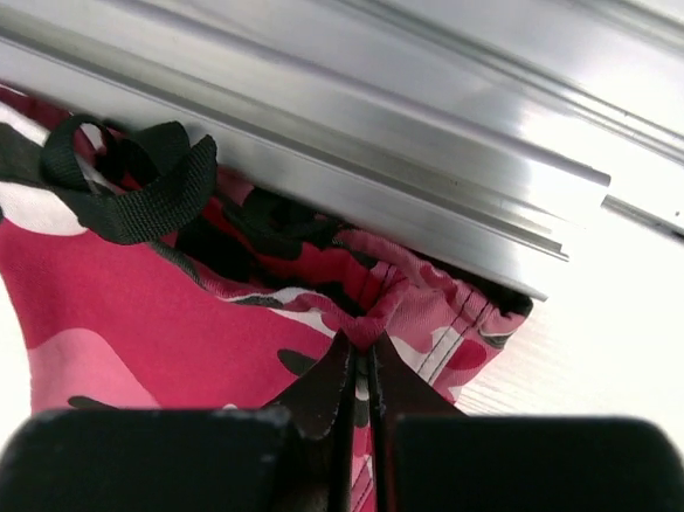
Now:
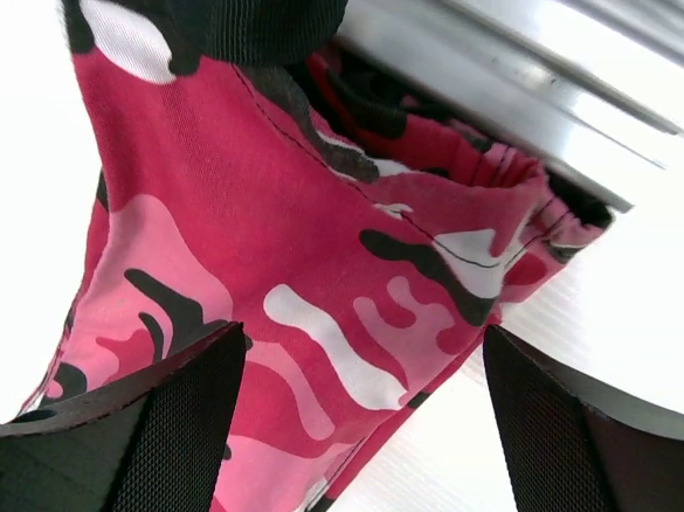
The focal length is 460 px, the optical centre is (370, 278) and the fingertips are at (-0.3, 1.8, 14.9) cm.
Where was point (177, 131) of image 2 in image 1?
[95, 271]
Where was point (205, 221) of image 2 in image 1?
[136, 343]
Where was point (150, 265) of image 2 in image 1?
[91, 389]
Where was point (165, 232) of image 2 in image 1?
[100, 357]
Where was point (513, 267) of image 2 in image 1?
[455, 353]
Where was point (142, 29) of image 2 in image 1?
[46, 199]
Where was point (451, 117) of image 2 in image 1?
[351, 230]
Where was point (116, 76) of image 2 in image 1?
[27, 238]
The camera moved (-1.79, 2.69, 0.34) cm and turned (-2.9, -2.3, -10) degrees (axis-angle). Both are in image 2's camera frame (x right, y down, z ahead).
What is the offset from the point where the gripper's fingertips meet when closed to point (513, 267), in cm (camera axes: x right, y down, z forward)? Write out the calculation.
In image 1: (455, 353)
Lens distortion: small
Without the rotation = (455, 353) rotated by (2.9, 2.3, 10) degrees = (461, 345)
Shift in y = 345 − 267 = 78 px
Pixels from centre = 345 − 278 = 67 px
Depth = (focal length × move down − pixels from centre × move ahead) ÷ shift = (460 × 2.69 − 67 × 0.34) ÷ 78 = (1237.4 − 22.78) ÷ 78 = 1214.62 ÷ 78 = 15.6 cm
Right of the camera = (x − centre x) × depth ÷ focal length = (513 − 370) × 15.6 ÷ 460 = 4.8 cm
Down from the camera = (y − centre y) × depth ÷ focal length = (267 − 278) × 15.6 ÷ 460 = -0.4 cm
From the fingertips = (right, down, depth) − fingertips = (4.8, -0.4, 15.6) − (-0.3, 1.8, 14.9) = (5.1, -2.2, 0.7) cm
If I closed now, would that point be between the fingertips? no
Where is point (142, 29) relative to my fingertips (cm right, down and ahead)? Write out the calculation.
In image 1: (46, 199)
Lens distortion: small
Without the rotation = (46, 199) rotated by (2.9, 2.3, 10) degrees = (89, 124)
Shift in y = 124 − 29 = 95 px
Pixels from centre = 124 − 278 = -154 px
Depth = (focal length × move down − pixels from centre × move ahead) ÷ shift = (460 × 2.69 − (-154) × 0.34) ÷ 95 = (1237.4 − (-52.36)) ÷ 95 = 1289.76 ÷ 95 = 13.6 cm
Right of the camera ≈ -6.8 cm
Down from the camera ≈ -7.5 cm
From the fingertips = (right, down, depth) − fingertips = (-6.8, -7.5, 13.6) − (-0.3, 1.8, 14.9) = (-6.5, -9.3, -1.3) cm
If I closed now, would that point be between the fingertips? no
